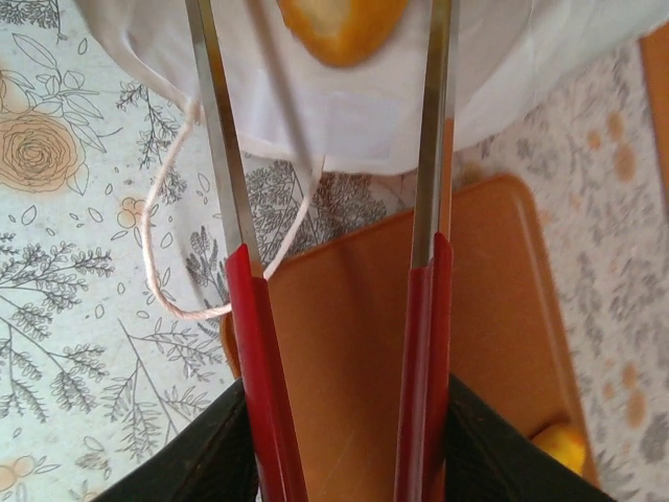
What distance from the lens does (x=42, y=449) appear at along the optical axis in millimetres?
198

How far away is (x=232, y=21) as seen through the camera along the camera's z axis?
0.218m

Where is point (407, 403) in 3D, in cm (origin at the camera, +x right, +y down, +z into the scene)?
(1.4, 2.9, 7.9)

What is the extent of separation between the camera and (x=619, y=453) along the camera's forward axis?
1.374 ft

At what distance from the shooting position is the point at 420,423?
0.076m

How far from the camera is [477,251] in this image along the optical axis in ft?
1.044

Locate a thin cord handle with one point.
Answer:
(147,233)

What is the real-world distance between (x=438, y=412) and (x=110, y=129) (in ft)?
0.697

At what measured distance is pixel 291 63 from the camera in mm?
234

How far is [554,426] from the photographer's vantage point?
0.354 meters

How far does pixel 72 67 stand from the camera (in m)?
0.201

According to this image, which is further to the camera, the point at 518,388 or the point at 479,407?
the point at 518,388

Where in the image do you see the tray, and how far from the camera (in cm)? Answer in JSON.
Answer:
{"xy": [356, 344], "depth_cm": 27.2}

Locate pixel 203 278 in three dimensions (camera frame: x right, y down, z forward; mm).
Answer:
(-75, 14, 231)

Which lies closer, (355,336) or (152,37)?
(152,37)

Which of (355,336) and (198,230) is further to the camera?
(355,336)

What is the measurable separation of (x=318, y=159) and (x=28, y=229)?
0.522 feet

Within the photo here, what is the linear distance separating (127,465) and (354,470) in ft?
0.462

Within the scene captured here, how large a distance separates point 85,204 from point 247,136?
3.65 inches
